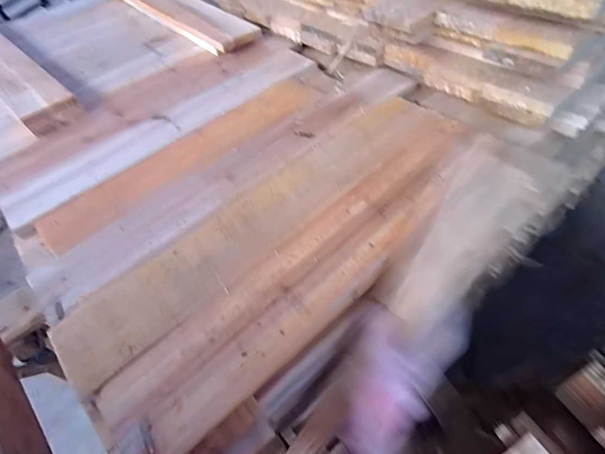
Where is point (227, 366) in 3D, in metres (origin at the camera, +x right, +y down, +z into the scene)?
(-0.061, 0.114, 0.296)

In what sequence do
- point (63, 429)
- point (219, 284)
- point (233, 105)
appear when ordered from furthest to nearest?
1. point (63, 429)
2. point (233, 105)
3. point (219, 284)

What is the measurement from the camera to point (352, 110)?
49.9cm

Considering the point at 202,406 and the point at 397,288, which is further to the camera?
the point at 397,288

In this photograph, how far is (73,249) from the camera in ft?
1.268

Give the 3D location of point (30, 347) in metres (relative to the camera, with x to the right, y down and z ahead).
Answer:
(-0.775, 0.342, 1.022)

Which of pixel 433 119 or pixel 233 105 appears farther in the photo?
pixel 233 105

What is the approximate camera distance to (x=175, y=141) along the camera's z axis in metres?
0.495

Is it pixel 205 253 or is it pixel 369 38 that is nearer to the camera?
pixel 205 253

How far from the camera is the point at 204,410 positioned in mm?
280

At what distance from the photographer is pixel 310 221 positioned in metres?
0.385

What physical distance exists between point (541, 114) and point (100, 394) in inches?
20.57

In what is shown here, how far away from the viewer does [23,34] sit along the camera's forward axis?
73.7cm

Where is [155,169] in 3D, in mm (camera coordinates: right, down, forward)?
(-189, -75, 460)

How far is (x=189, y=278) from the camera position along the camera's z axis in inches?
13.90

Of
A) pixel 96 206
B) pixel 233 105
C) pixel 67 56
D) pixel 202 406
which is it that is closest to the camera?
pixel 202 406

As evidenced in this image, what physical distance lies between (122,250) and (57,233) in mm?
95

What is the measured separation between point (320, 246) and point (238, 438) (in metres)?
0.181

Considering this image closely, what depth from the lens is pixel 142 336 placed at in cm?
31.8

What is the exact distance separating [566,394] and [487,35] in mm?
528

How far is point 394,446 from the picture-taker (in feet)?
1.166

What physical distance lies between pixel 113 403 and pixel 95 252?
166mm

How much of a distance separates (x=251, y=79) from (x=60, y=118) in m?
0.292
